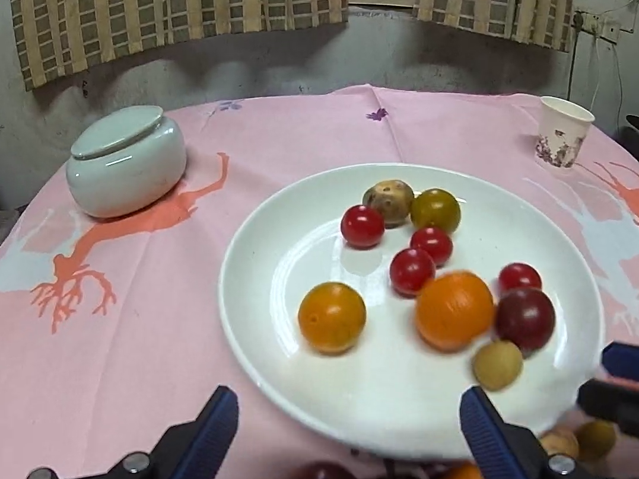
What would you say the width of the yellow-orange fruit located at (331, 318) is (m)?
Roughly 0.037 metres.
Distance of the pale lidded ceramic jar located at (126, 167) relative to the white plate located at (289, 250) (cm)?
Roughly 18.7 centimetres.
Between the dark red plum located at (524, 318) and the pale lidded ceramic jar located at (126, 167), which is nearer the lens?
The dark red plum.
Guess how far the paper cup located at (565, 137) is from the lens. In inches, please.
Roughly 13.6 inches.
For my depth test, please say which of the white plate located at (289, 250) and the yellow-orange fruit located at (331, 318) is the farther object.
The white plate.
